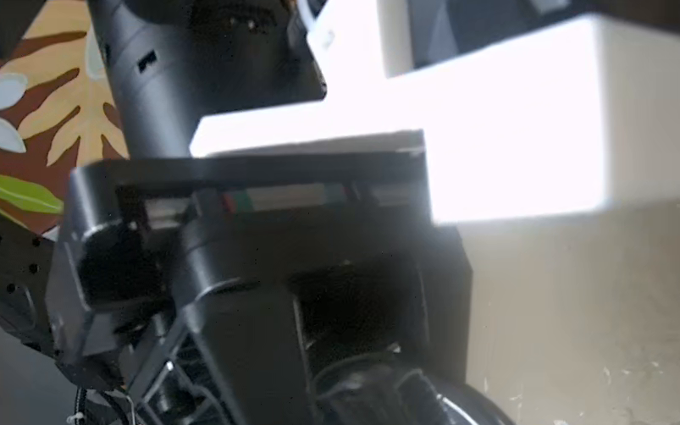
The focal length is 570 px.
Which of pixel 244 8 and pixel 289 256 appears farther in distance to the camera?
pixel 244 8

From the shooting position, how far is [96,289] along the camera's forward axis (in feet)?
0.385

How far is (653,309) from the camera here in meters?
0.407

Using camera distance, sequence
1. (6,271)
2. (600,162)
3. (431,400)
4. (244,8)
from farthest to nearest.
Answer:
(6,271), (244,8), (431,400), (600,162)

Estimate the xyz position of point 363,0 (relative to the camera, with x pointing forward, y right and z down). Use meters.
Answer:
(0.089, 0.004, -0.029)

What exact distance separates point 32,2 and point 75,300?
9.8 centimetres

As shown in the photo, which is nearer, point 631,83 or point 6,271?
point 631,83

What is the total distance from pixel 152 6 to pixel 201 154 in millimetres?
50

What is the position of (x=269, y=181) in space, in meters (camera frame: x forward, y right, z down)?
(0.126, -0.015, -0.006)

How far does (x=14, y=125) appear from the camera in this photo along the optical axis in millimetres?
677

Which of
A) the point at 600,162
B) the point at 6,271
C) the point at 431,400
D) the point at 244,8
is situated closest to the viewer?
the point at 600,162

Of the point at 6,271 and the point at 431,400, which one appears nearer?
the point at 431,400

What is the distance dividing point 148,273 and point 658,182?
0.310 ft

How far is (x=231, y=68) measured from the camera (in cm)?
15.4

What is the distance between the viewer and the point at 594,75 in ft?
0.209

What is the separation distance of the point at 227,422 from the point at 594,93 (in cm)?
8.6

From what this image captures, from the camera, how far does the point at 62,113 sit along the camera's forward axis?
0.686 m

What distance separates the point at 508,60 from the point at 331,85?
3.6cm

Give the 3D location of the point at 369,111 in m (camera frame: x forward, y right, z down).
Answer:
(0.090, 0.005, -0.014)

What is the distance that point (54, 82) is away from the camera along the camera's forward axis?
2.177ft

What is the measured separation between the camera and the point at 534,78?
0.223 feet

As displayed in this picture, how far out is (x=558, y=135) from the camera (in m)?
0.067

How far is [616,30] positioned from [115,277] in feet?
0.319
